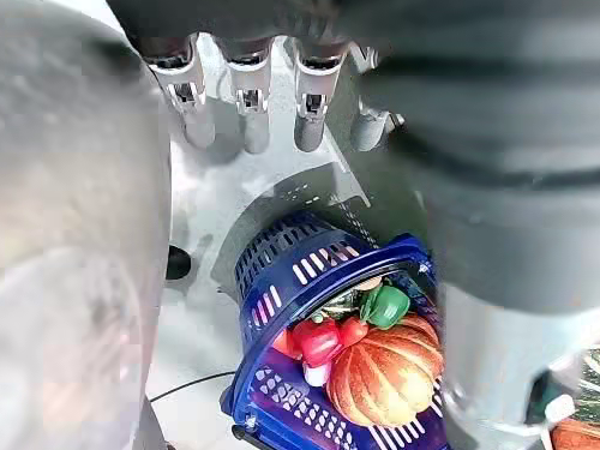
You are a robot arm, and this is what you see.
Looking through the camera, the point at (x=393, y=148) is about 6.7 centimetres away.
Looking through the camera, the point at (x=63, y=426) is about 9.4 centimetres away.
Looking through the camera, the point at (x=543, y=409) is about 8.8 centimetres away.
